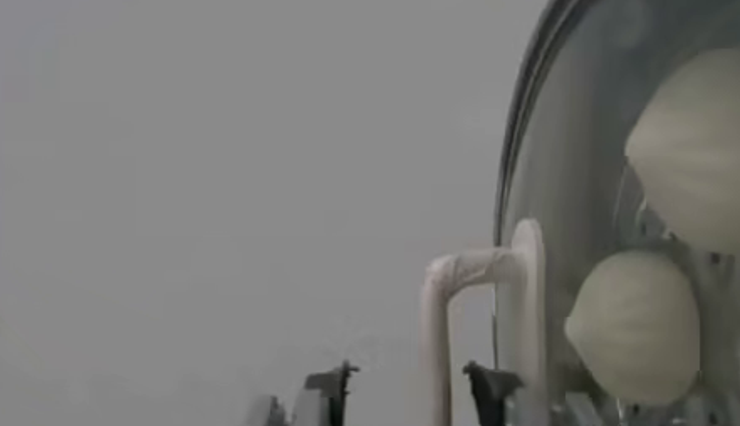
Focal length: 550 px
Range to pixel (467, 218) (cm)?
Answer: ~54.4 cm
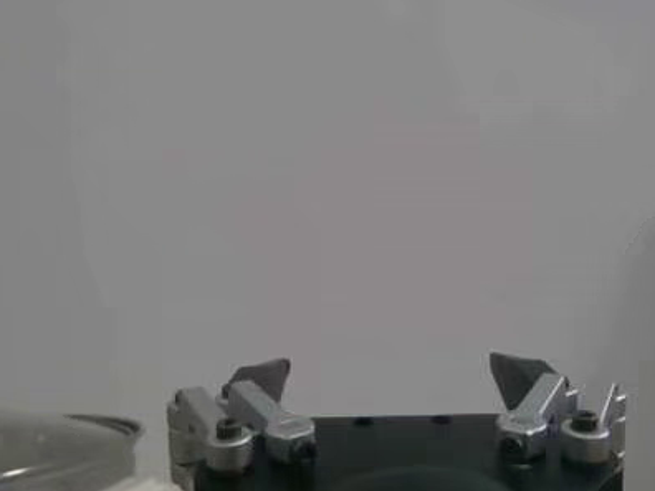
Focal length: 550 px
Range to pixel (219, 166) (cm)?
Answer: ~66.6 cm
